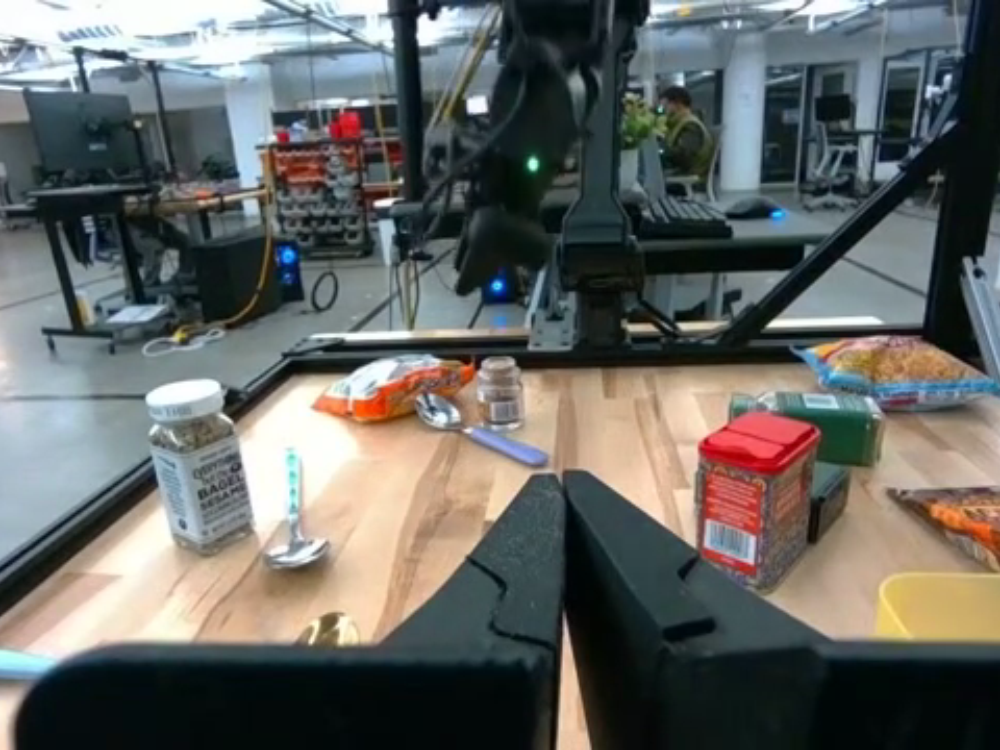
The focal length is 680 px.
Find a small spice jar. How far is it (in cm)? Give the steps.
Pixel: (194, 444)
Edge pixels: (178, 382), (220, 549)
Span in the image = √((220 − 178)² + (549 − 382)²) = 172 px
Actual span ≈ 11.5 cm
Distance = focal length × actual span ÷ span in the image = 680 × 11.5 ÷ 172 = 45.5 cm
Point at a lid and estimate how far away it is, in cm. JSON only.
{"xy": [186, 398], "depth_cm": 42.3}
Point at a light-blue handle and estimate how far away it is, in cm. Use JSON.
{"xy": [528, 455], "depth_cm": 54.9}
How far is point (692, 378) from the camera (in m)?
0.71
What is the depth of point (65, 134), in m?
3.77
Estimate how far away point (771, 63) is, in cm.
434.7
